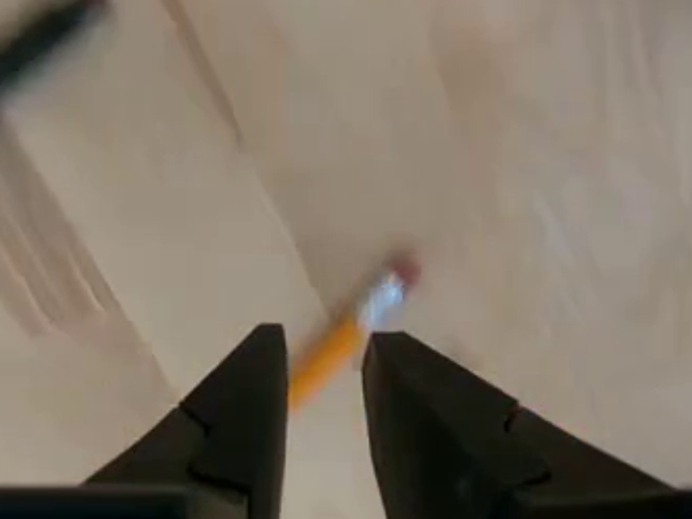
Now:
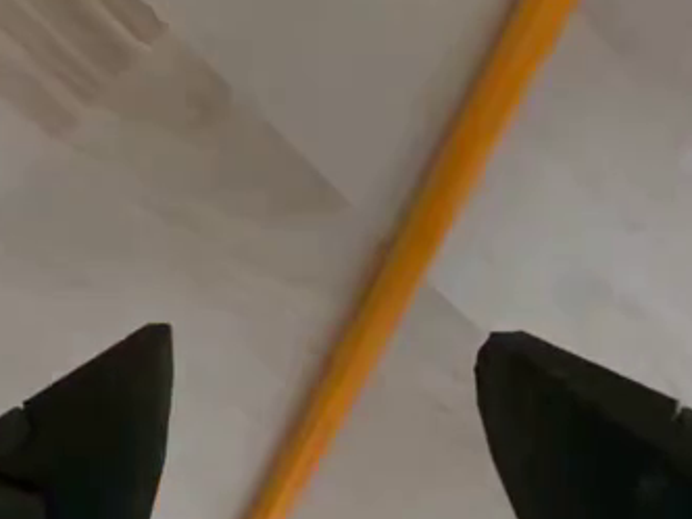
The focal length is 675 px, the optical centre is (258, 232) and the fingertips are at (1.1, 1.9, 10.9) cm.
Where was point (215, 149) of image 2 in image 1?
[129, 379]
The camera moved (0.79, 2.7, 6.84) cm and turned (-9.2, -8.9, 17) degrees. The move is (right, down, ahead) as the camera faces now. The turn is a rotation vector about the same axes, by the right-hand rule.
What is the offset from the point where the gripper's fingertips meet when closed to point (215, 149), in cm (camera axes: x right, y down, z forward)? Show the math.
In image 1: (129, 379)
Lens distortion: small
Corrected for the turn = (129, 379) rotated by (9.2, 8.9, -17) degrees = (267, 283)
Disparity in y = 283 − 149 = 134 px
Pixels from centre = 283 − 232 = 51 px
Depth = (focal length × move down − pixels from centre × move ahead) / disparity = (675 × 2.7 − 51 × 6.84) / 134 = (1822.5 − 348.84) / 134 = 1473.66 / 134 = 11.0 cm
Right of the camera = (x − centre x) × depth / focal length = (215 − 258) × 11.0 / 675 = -0.7 cm
Down from the camera = (y − centre y) × depth / focal length = (149 − 232) × 11.0 / 675 = -1.4 cm
Offset = (right, down, depth) − fingertips = (-0.7, -1.4, 11.0) − (1.1, 1.9, 10.9) = (-1.8, -3.3, 0.1) cm
Would the fingertips close on that exact spot? no
